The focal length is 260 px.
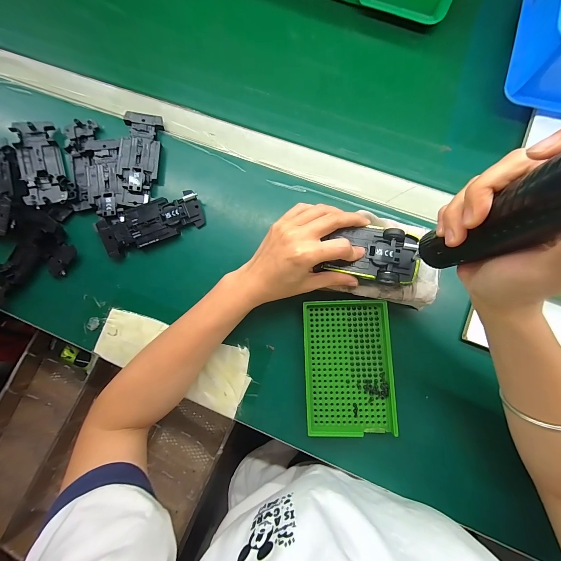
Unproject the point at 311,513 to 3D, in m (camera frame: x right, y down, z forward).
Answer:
(0.024, 0.178, 0.199)

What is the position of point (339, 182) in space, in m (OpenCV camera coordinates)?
(0.076, -0.125, 0.324)

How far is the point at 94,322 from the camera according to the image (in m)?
0.322

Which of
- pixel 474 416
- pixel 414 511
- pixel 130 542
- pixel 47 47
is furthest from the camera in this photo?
pixel 47 47

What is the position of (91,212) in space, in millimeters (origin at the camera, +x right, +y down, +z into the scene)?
(-242, -88, 332)

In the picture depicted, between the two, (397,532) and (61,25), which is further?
(61,25)

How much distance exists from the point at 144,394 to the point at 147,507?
0.286 ft

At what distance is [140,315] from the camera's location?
31.9 cm

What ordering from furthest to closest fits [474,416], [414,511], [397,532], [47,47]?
[47,47], [474,416], [414,511], [397,532]

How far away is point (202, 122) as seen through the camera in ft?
1.118

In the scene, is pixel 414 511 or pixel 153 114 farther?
pixel 153 114

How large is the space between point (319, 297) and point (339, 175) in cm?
15.9

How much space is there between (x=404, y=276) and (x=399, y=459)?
0.648ft

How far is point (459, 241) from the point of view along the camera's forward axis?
16.1 cm

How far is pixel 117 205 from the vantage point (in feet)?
1.074

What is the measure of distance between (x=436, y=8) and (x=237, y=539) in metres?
0.596

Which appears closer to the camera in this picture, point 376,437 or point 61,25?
point 376,437

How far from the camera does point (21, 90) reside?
0.366 metres

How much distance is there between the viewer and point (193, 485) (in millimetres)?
512

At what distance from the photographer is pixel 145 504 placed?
197 mm

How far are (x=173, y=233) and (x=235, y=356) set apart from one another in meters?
0.170

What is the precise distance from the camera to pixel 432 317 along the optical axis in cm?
29.8

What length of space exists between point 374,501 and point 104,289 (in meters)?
0.370
